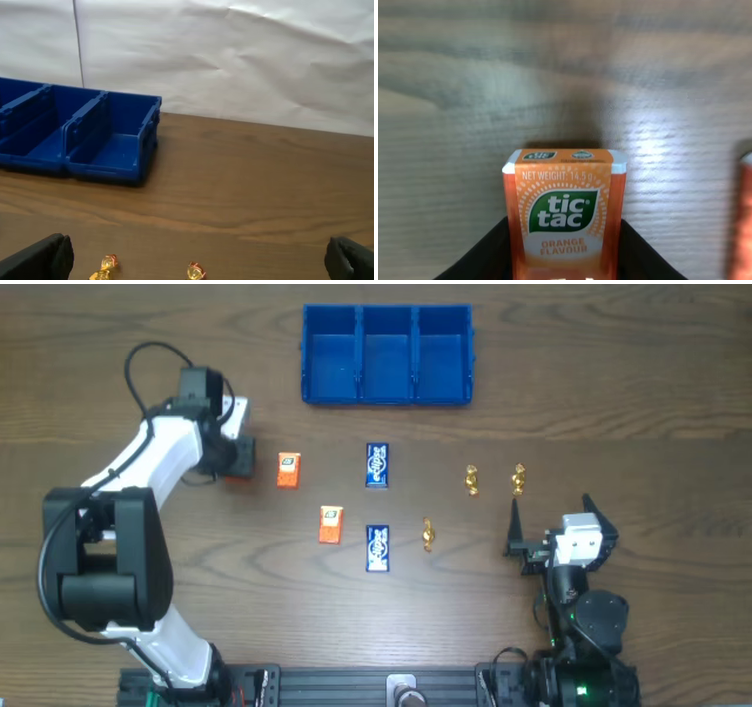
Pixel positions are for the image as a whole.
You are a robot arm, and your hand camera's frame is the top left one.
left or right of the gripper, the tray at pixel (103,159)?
Left
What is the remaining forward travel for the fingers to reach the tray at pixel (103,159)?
299 millimetres
